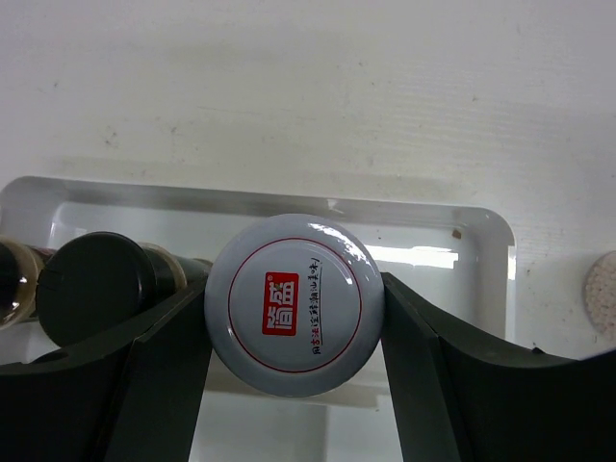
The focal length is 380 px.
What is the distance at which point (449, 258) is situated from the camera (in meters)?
0.221

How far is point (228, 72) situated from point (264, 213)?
0.101m

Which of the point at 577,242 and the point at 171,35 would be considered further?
the point at 171,35

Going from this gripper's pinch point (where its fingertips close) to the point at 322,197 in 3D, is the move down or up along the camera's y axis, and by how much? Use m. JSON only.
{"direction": "up", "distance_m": 0.039}

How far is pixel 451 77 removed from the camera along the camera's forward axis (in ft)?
0.793

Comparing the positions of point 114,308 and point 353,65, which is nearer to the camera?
point 114,308

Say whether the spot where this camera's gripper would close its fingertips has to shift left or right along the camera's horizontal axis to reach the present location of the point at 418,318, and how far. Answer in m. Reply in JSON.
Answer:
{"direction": "right", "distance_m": 0.032}

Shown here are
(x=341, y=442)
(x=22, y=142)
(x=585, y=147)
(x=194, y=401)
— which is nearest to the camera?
(x=194, y=401)

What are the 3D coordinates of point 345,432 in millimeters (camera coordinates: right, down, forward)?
(20, 109, 207)

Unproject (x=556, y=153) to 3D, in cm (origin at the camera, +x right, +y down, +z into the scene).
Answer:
(15.2, -5.0, 23.0)

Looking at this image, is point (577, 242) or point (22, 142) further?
point (22, 142)

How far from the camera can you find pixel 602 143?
0.753 feet

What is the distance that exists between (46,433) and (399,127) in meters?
0.227

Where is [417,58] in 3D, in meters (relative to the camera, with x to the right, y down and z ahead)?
(0.070, -0.115, 0.245)

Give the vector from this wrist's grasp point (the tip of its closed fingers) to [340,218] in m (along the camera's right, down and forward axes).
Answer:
(0.023, -0.029, 0.074)

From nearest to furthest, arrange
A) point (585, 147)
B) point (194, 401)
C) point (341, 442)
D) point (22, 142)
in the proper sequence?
point (194, 401) < point (341, 442) < point (585, 147) < point (22, 142)

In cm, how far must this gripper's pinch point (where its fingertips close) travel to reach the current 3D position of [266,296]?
2.6

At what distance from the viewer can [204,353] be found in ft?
0.415

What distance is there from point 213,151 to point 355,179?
9.3cm

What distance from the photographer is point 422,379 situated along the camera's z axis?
0.287 ft

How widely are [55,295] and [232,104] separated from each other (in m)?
0.166

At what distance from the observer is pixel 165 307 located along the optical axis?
108 millimetres

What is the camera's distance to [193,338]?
0.117 meters

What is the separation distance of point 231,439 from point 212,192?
139 millimetres

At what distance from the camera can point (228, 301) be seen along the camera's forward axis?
125mm

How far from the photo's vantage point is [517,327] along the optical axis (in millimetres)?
215

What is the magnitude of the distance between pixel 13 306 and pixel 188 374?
95mm
